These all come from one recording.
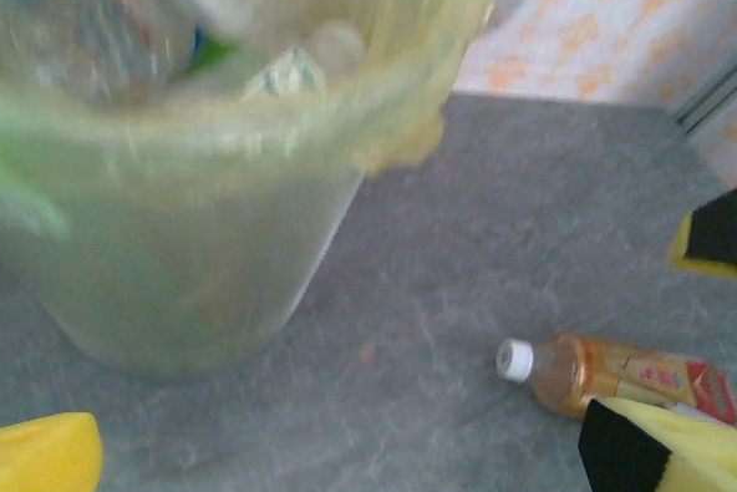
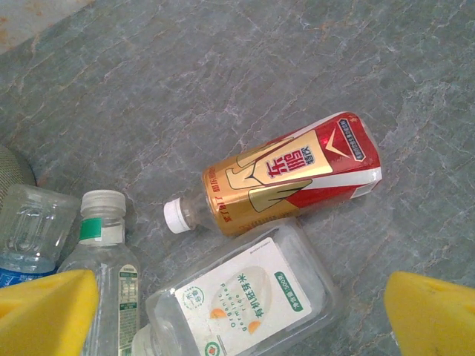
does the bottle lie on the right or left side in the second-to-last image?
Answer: right
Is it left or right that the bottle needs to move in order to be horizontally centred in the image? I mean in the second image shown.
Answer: left
